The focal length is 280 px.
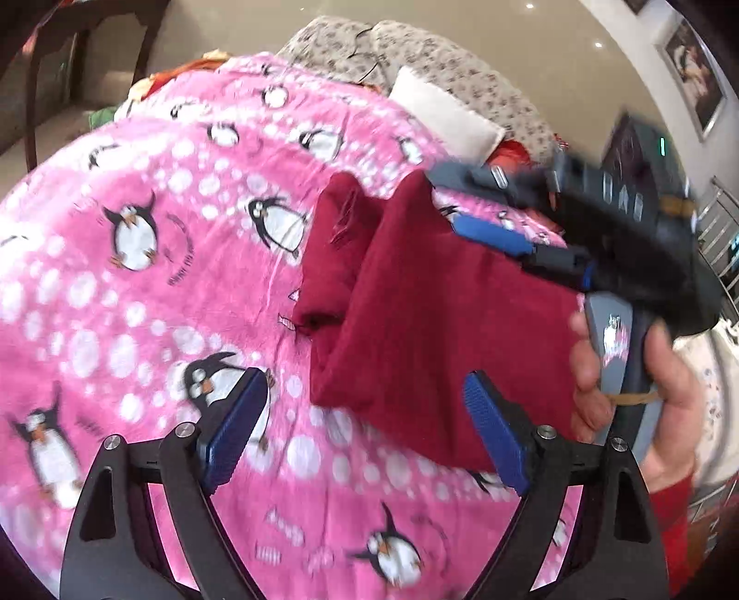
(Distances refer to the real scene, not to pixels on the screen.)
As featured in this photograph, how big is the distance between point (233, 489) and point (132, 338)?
0.298ft

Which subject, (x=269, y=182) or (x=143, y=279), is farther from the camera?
(x=269, y=182)

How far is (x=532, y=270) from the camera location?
178mm

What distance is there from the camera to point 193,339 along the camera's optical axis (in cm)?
13.2

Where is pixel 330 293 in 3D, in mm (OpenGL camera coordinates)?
(-21, 6, -163)

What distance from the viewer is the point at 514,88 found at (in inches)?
28.74

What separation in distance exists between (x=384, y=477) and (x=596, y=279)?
7.16 inches

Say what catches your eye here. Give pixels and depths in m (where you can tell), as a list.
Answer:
- white pillow (443,111): 0.708 m
- pink penguin blanket (161,277): 0.134 m
- dark red garment (415,323)

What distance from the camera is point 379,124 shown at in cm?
31.2

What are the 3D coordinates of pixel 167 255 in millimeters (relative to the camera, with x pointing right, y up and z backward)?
(-121, 29, -141)

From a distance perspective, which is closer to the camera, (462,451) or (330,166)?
(462,451)

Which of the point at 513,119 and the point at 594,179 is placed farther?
the point at 513,119

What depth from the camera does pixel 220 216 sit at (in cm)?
17.5

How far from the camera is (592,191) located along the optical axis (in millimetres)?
71

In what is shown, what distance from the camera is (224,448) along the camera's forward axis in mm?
69

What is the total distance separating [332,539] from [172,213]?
0.22m

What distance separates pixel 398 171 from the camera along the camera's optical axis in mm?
312

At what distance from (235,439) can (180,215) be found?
0.505 ft
